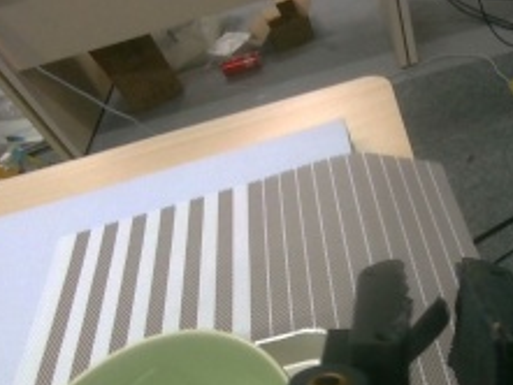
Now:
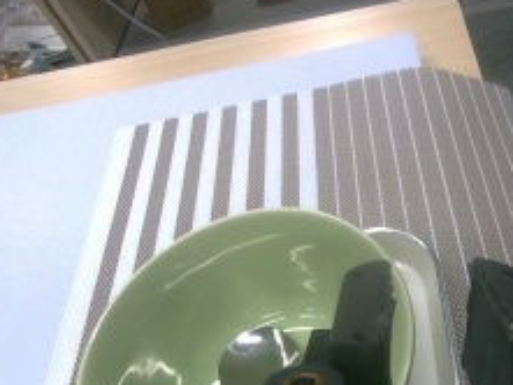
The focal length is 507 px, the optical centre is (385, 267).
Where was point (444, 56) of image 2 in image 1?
[375, 139]
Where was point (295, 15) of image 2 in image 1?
[264, 88]
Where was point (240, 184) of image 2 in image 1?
[175, 288]
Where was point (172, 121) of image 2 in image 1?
[113, 226]
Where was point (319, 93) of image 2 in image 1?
[253, 187]
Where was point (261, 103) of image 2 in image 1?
[198, 201]
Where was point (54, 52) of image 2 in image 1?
[32, 142]
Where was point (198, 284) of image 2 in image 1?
out of view
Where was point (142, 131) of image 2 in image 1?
[83, 238]
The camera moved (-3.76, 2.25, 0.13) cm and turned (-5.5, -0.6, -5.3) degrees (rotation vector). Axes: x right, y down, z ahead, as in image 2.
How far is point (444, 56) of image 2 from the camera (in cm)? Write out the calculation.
Same point in image 1: (375, 139)
Lens distortion: small
Without the rotation = (375, 139) rotated by (5.5, 0.6, 5.3) degrees = (395, 86)
Parallax in x = 395 - 444 = -49 px
Pixels from centre = 395 - 385 = 10 px
Depth = (focal length · move right - pixels from centre · move ahead) / parallax = (507 · (-3.76) - 10 · 0.13) / (-49) = (-1906.32 - 1.3) / (-49) = -1907.62 / (-49) = 38.9 cm
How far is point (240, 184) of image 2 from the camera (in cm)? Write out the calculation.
Same point in image 1: (175, 288)
Lens distortion: small
Without the rotation = (175, 288) rotated by (5.5, 0.6, 5.3) degrees = (182, 220)
Parallax in x = 182 - 240 = -58 px
Pixels from centre = 182 - 385 = -203 px
Depth = (focal length · move right - pixels from centre · move ahead) / parallax = (507 · (-3.76) - (-203) · 0.13) / (-58) = (-1906.32 - (-26.39)) / (-58) = -1879.93 / (-58) = 32.4 cm
